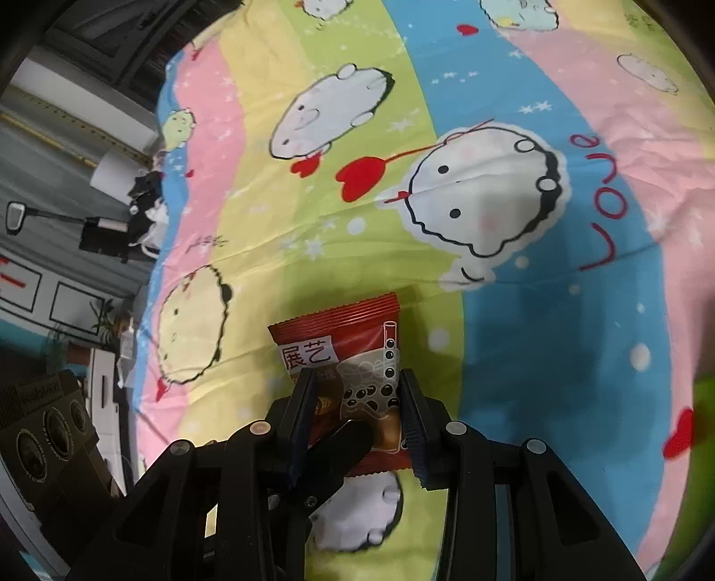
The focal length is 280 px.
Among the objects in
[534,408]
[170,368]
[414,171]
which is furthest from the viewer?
[170,368]

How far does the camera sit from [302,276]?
0.186 meters

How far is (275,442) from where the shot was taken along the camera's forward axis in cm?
7.4

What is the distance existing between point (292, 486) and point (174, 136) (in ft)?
1.744

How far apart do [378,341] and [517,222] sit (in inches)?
3.80

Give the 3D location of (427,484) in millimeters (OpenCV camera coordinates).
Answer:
(21, 51, 65)

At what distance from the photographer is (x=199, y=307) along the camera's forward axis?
0.807 feet

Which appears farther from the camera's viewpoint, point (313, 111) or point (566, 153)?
point (313, 111)

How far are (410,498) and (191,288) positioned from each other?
0.283m

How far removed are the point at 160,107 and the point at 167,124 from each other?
51mm

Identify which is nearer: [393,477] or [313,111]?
[393,477]

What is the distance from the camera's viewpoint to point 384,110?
0.200m

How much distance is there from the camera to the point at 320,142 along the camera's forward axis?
0.753 feet

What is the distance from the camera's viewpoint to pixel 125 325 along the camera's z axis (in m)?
1.537

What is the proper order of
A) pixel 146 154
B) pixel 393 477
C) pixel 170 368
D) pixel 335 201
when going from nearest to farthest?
pixel 393 477, pixel 335 201, pixel 170 368, pixel 146 154

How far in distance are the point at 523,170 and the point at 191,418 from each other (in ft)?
1.061

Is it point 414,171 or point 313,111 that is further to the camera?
point 313,111

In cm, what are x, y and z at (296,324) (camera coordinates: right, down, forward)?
(-2.7, 0.9, 12.5)

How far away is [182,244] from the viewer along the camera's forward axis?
31.5 cm

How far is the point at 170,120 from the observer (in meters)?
0.320

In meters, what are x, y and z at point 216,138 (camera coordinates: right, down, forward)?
(-0.215, -0.259, 0.329)

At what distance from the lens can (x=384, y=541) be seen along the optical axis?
0.354ft

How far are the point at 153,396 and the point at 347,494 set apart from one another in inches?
10.40
